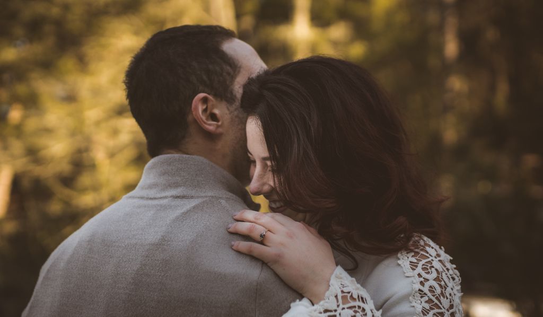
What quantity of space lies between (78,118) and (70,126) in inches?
9.2

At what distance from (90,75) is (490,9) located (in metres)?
12.0

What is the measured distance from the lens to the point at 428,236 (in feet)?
6.74

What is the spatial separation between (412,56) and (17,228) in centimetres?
1337

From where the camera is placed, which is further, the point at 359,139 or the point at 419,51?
the point at 419,51

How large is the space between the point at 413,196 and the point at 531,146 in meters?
10.3

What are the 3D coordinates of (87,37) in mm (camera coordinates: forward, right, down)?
(9812, -3843, -2527)

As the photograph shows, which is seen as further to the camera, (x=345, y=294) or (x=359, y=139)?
(x=359, y=139)

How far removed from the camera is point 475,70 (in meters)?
17.2

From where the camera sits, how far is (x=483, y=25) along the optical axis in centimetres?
1558

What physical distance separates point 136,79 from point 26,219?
8.16m

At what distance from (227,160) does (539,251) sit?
15.0ft

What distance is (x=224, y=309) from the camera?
138 cm

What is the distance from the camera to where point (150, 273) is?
1.44 meters

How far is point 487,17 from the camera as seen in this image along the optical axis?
49.2 ft

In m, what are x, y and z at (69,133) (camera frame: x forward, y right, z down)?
(9.40, -4.04, -0.50)

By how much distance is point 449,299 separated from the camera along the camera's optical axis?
171cm

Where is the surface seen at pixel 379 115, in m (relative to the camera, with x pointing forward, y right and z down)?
(1.97, 0.45, -0.18)

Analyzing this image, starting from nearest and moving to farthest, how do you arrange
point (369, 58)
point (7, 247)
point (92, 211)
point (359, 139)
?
point (359, 139), point (7, 247), point (92, 211), point (369, 58)

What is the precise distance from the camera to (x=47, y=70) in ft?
30.8

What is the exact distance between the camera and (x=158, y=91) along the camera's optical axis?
200 centimetres

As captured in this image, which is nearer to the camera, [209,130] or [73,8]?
[209,130]

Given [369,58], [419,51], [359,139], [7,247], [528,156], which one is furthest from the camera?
[419,51]
